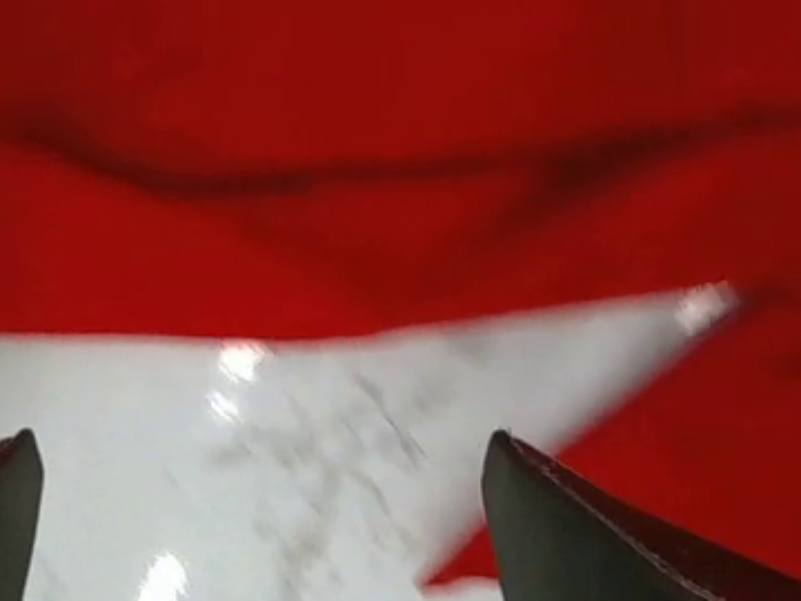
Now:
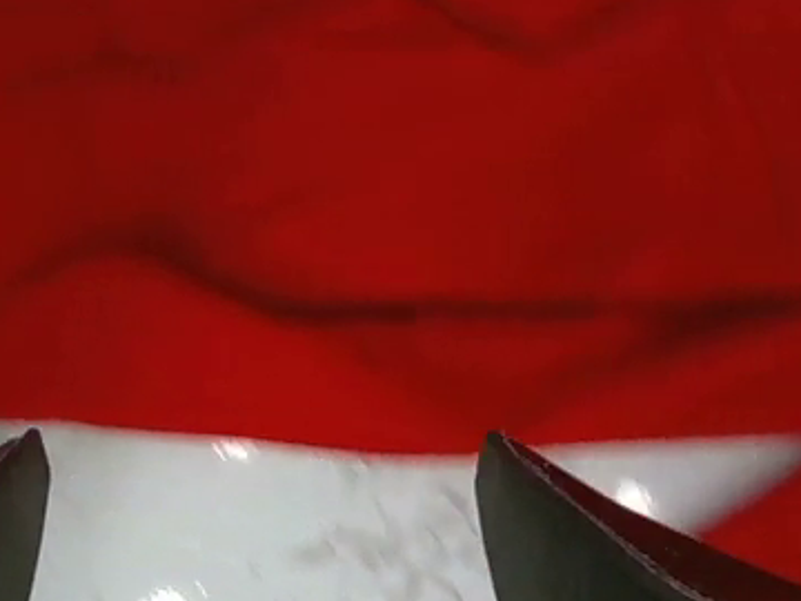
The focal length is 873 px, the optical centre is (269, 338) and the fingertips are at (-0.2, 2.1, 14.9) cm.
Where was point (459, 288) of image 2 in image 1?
[352, 150]
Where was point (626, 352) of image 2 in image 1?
[526, 207]
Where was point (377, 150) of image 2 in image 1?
[259, 6]
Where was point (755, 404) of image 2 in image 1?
[665, 256]
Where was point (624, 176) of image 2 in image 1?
[512, 9]
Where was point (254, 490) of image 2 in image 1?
[163, 389]
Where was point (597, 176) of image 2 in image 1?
[485, 11]
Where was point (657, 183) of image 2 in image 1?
[547, 13]
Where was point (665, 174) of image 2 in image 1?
[554, 2]
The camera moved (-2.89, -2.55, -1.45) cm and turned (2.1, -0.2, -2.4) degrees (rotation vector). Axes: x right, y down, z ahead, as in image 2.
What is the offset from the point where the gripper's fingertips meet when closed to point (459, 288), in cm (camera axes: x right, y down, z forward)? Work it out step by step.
Same point in image 1: (352, 150)
Lens distortion: small
With the camera's turn undone = (352, 150) rotated by (-2.1, 0.2, 2.4) degrees = (362, 187)
Disparity in y = 187 − 288 = -101 px
Pixels from centre = 187 − 338 = -151 px
Depth = (focal length × move down − pixels from centre × move ahead) ÷ disparity = (873 × (-2.55) − (-151) × (-1.45)) ÷ (-101) = (-2226.15 − 218.95) ÷ (-101) = -2445.1 ÷ (-101) = 24.2 cm
Right of the camera = (x − centre x) × depth ÷ focal length = (459 − 269) × 24.2 ÷ 873 = 5.3 cm
Down from the camera = (y − centre y) × depth ÷ focal length = (288 − 338) × 24.2 ÷ 873 = -1.4 cm
From the fingertips = (right, down, depth) − fingertips = (5.3, -1.4, 24.2) − (-0.2, 2.1, 14.9) = (5.5, -3.5, 9.3) cm
Would the fingertips close on that exact spot? no
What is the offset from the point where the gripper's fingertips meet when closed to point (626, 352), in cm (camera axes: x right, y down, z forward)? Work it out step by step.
Same point in image 1: (526, 207)
Lens distortion: small
With the camera's turn undone = (526, 207) rotated by (-2.1, 0.2, 2.4) degrees = (533, 250)
Disparity in y = 250 − 352 = -102 px
Pixels from centre = 250 − 338 = -88 px
Depth = (focal length × move down − pixels from centre × move ahead) ÷ disparity = (873 × (-2.55) − (-88) × (-1.45)) ÷ (-102) = (-2226.15 − 127.6) ÷ (-102) = -2353.75 ÷ (-102) = 23.1 cm
Right of the camera = (x − centre x) × depth ÷ focal length = (626 − 269) × 23.1 ÷ 873 = 9.4 cm
Down from the camera = (y − centre y) × depth ÷ focal length = (352 − 338) × 23.1 ÷ 873 = 0.4 cm
From the fingertips = (right, down, depth) − fingertips = (9.4, 0.4, 23.1) − (-0.2, 2.1, 14.9) = (9.6, -1.7, 8.2) cm
Would the fingertips close on that exact spot? no
